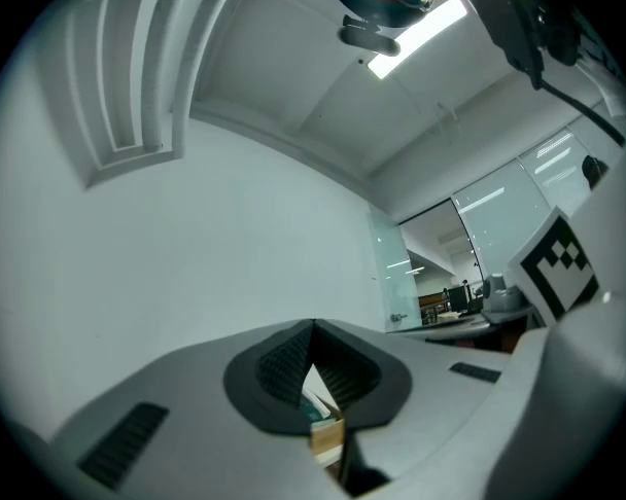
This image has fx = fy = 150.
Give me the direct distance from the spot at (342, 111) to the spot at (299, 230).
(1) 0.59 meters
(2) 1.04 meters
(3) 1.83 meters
(3) 1.83 meters

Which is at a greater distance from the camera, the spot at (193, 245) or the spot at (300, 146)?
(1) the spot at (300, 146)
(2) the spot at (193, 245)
(1) the spot at (300, 146)

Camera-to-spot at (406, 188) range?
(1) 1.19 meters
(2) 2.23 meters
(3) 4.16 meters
(2) 2.23 meters

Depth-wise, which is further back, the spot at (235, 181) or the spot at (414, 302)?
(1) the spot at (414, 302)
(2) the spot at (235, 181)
(1) the spot at (414, 302)

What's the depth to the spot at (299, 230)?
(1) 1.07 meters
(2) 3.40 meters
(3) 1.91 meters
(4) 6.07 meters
(1) 1.07 meters

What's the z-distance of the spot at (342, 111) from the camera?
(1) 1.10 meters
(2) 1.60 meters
(2) 1.60 meters

